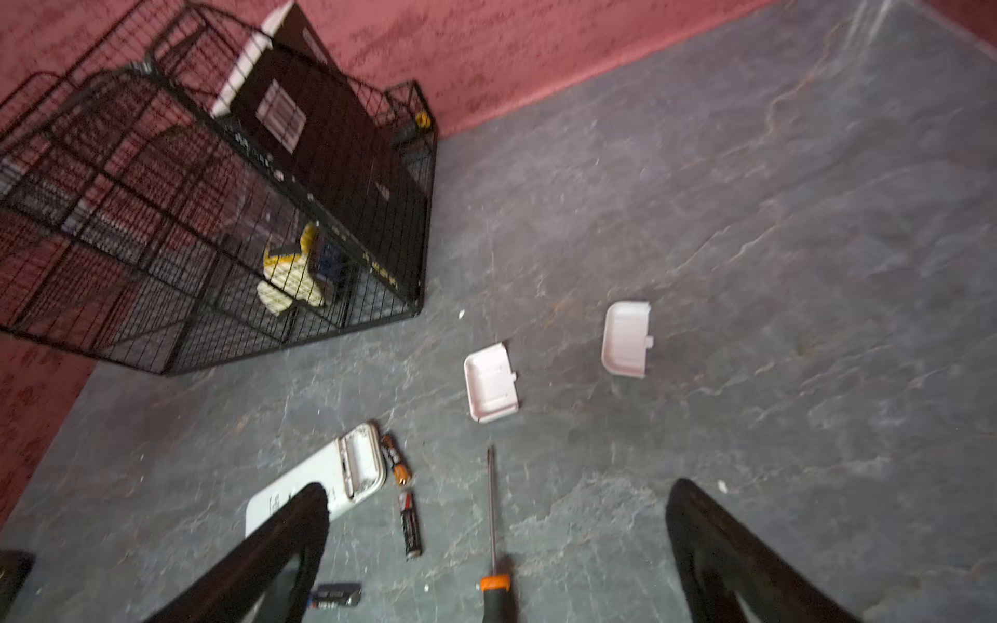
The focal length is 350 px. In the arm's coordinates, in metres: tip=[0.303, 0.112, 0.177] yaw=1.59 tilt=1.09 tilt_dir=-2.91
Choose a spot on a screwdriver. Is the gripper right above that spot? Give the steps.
Screwdriver: pixel (496, 585)
Where the gripper would land: (590, 528)
Error right in the picture ≈ -0.063 m
Error up in the picture ≈ -0.028 m
Picture right, in the arm's axes = (cos(yaw), sin(yaw)) = (cos(1.59), sin(1.59)) = (-0.019, 1.000)
Picture up, in the arm's axes = (-sin(yaw), cos(yaw)) = (-1.000, -0.019)
Move = error right × picture right + error up × picture up = -0.063 × (-0.019, 1.000) + (-0.028) × (-1.000, -0.019) = (0.029, -0.062) m
Goal = tip + move = (0.303, 0.112) + (0.029, -0.062) = (0.332, 0.050) m
Distance to move = √(0.029² + (-0.062)²) = 0.068 m
Lined up (within 0.02 m)? 0.068 ≥ 0.02, so no
